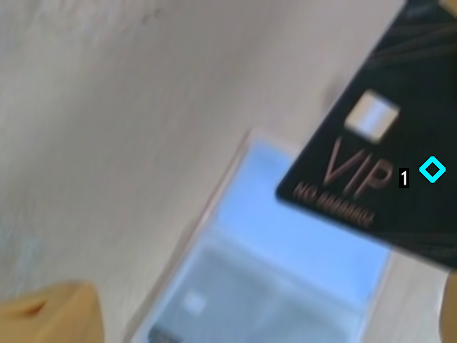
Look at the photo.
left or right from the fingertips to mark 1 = right
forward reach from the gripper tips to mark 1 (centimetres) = 4.0
